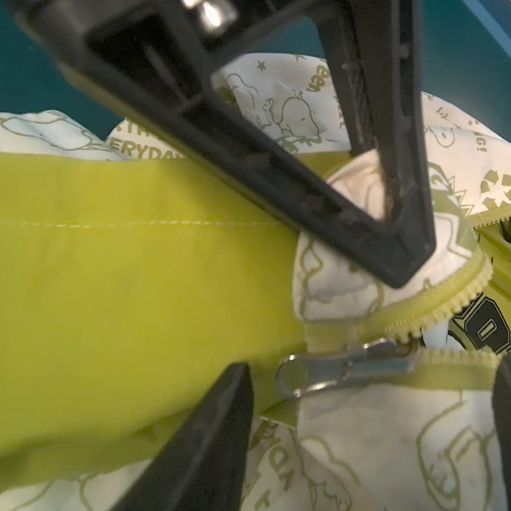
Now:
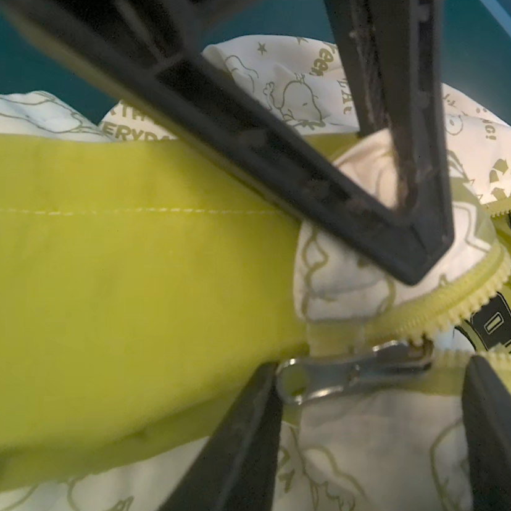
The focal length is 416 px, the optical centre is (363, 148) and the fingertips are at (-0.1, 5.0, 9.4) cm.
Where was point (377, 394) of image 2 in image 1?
[368, 388]
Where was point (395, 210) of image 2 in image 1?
[382, 221]
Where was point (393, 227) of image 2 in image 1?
[380, 236]
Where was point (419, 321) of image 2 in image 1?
[405, 321]
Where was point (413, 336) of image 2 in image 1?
[400, 334]
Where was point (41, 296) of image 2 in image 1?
[61, 303]
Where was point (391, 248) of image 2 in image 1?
[379, 255]
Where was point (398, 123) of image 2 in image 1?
[384, 145]
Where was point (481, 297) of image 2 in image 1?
[462, 299]
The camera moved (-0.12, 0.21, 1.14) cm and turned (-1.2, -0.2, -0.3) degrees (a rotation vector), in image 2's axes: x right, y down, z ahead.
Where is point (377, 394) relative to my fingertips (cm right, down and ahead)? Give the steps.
Match in image 1: (368, 388)
Lens distortion: small
Corrected for the turn = (368, 388) rotated by (1.2, 0.2, 0.3) degrees = (368, 377)
Shift in y = 377 - 394 = -17 px
Pixels from centre = 377 - 148 = 229 px
Depth = (focal length * move down - pixels from centre * move ahead) / shift = (416 * 0.21 - 229 * 1.14) / (-17) = (87.36 - 261.06) / (-17) = -173.7 / (-17) = 10.2 cm
Right of the camera ~ 0.3 cm
Down from the camera ~ 5.7 cm
From the fingertips = (right, down, depth) - fingertips = (0.3, 5.7, 10.2) - (-0.1, 5.0, 9.4) = (0.4, 0.7, 0.8) cm
Between the fingers? yes
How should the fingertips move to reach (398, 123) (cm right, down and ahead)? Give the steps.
Match in image 1: (384, 145)
Lens distortion: small
Corrected for the turn = (384, 145) rotated by (1.2, 0.2, 0.3) degrees = (386, 136)
Shift in y = 136 - 123 = 13 px
Pixels from centre = 136 - 148 = -12 px
Depth = (focal length * move down - pixels from centre * move ahead) / shift = (416 * 0.21 - (-12) * 1.14) / 13 = (87.36 - (-13.68)) / 13 = 101.04 / 13 = 7.8 cm
Right of the camera = (x - centre x) * depth / focal length = (398 - 363) * 7.8 / 416 = 0.7 cm
Down from the camera = (y - centre y) * depth / focal length = (123 - 148) * 7.8 / 416 = -0.5 cm
From the fingertips = (right, down, depth) - fingertips = (0.7, -0.5, 7.8) - (-0.1, 5.0, 9.4) = (0.8, -5.5, -1.6) cm
Between the fingers? no
